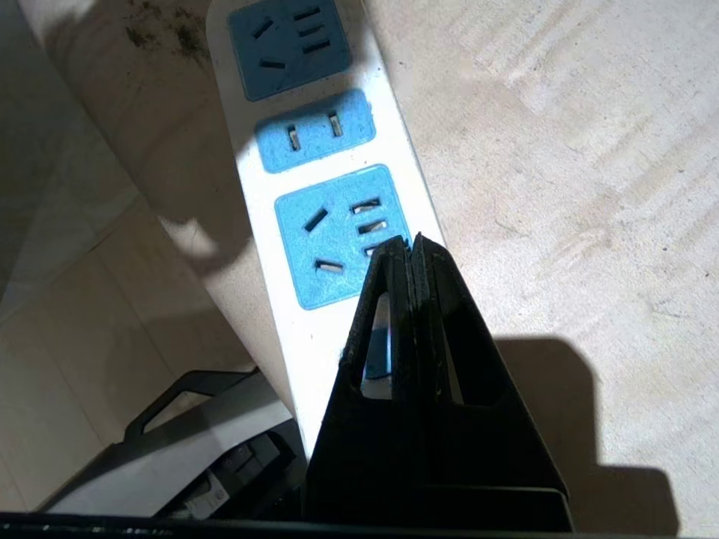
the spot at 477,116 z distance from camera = 0.133 meters.
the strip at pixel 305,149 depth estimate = 0.132 meters.
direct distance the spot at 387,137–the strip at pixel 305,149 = 0.022 meters.
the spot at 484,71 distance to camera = 0.128 meters.
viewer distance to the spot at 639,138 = 0.124 meters.
